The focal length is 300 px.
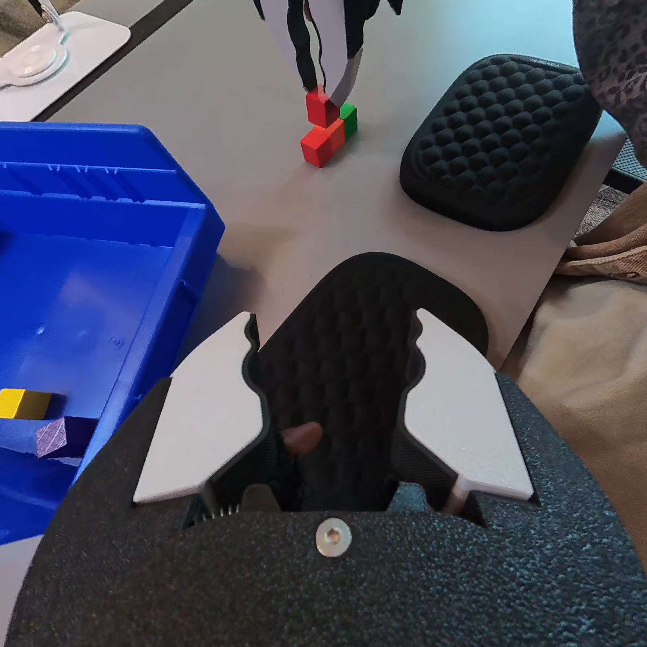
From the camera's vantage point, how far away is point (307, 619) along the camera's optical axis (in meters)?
0.040

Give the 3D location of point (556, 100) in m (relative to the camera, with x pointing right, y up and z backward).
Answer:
(0.191, 0.182, -0.241)

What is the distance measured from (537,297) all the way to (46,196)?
0.381 m

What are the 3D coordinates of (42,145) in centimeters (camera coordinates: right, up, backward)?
(-18.0, 11.4, -20.1)

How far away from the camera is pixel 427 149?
0.245 meters

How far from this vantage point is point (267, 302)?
0.239 meters

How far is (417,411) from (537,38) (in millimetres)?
434

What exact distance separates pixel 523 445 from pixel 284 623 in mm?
59

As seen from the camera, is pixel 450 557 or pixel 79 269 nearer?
pixel 450 557

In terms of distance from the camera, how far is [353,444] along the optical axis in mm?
173

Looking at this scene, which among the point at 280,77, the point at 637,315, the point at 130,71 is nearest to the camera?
the point at 637,315

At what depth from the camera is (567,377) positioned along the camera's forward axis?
16.1 centimetres

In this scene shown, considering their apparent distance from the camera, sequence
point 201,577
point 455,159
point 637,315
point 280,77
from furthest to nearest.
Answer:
point 280,77 > point 455,159 > point 637,315 > point 201,577

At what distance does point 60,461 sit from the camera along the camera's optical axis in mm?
214

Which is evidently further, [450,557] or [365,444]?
[365,444]

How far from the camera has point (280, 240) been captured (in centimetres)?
26.0

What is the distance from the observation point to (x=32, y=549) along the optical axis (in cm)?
19.7

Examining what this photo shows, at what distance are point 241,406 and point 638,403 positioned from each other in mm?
196

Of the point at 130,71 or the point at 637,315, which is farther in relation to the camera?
the point at 130,71

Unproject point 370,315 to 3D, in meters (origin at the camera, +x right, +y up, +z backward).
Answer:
(0.033, 0.005, -0.202)

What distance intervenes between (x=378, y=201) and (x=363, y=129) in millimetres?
91

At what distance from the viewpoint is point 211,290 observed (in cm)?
25.2

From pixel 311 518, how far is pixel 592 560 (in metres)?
0.048
